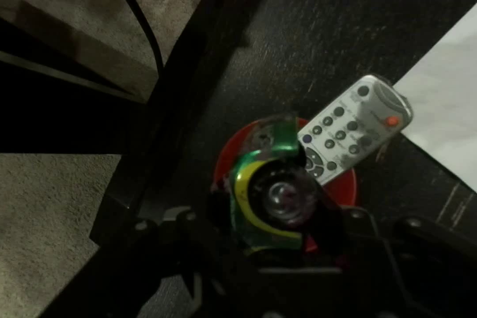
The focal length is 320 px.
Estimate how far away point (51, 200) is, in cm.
96.5
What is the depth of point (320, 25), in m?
0.316
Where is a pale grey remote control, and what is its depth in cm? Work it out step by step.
Position in the image: (365, 116)
Opposite edges: (331, 102), (370, 152)
Size in pixels = √((370 − 331)² + (152 − 102)²) = 63 px
Physical size ≈ 4.6 cm
Distance from the camera = focal length × physical size ÷ size in pixels = 320 × 4.6 ÷ 63 = 23.4 cm
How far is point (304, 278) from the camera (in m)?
0.094
